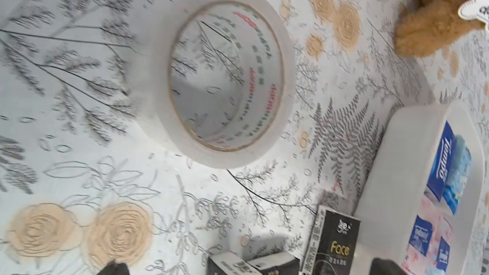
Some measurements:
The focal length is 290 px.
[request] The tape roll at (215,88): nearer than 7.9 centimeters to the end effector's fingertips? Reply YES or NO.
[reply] NO
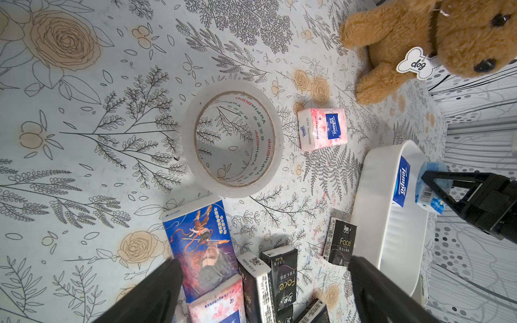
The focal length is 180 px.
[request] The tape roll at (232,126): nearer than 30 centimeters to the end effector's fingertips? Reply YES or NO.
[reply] YES
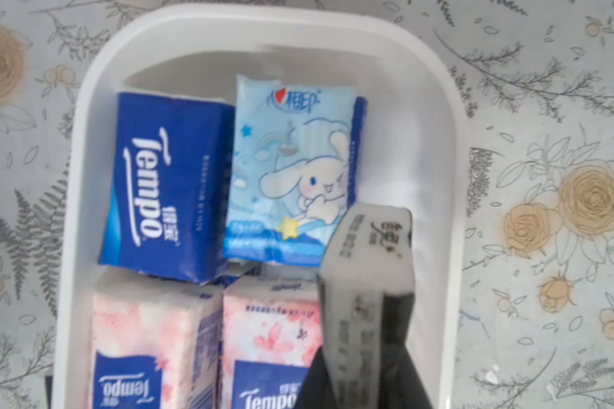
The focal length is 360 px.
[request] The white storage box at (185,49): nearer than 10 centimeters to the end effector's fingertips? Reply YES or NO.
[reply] NO
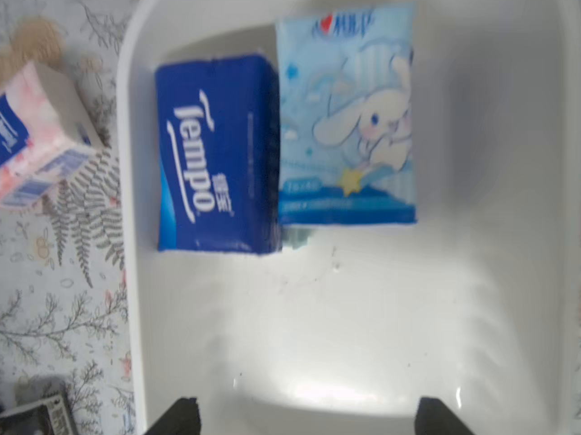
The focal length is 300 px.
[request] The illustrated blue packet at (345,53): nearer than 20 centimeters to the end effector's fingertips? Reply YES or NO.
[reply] YES
